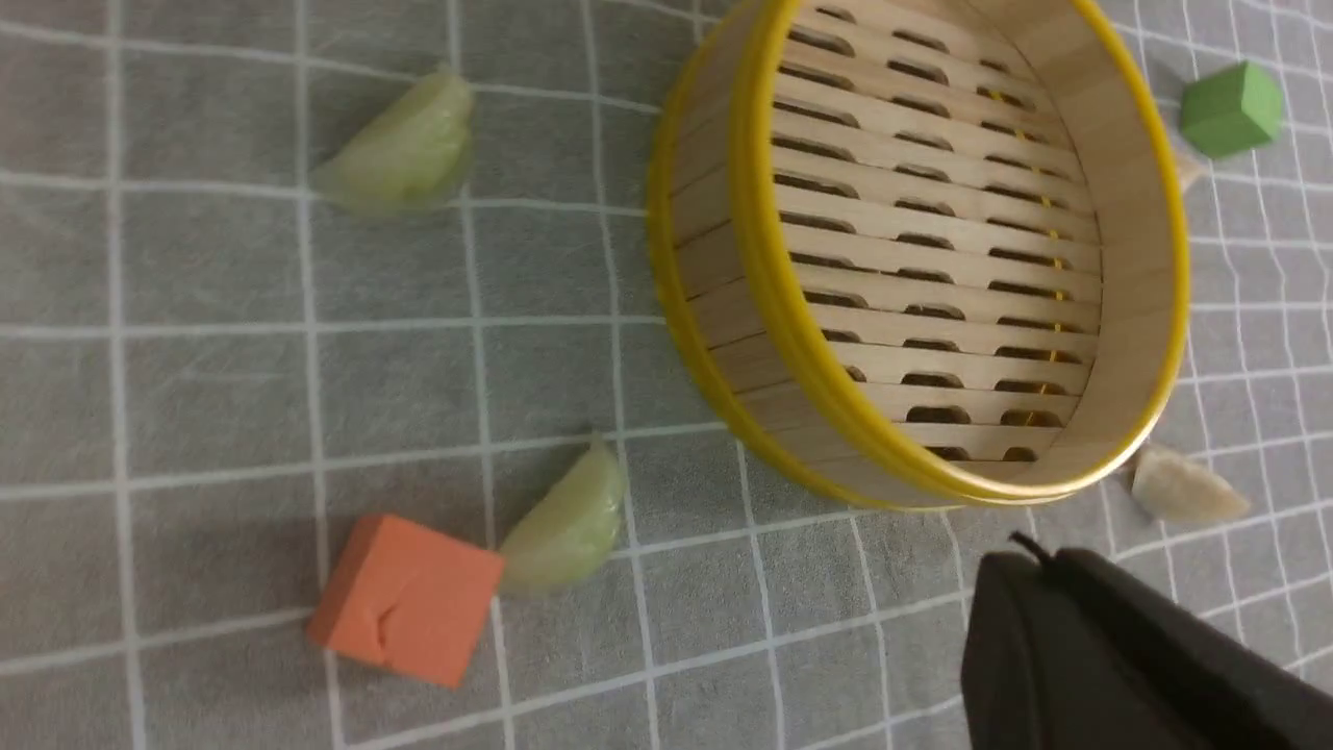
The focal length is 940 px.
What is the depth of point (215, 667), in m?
0.249
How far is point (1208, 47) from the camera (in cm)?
54.8
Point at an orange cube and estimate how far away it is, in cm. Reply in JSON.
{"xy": [404, 605], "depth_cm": 24.3}
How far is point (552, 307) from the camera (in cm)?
31.4
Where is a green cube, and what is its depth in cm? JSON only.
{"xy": [1233, 100], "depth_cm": 49.8}
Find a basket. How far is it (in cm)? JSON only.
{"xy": [919, 241], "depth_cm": 37.6}
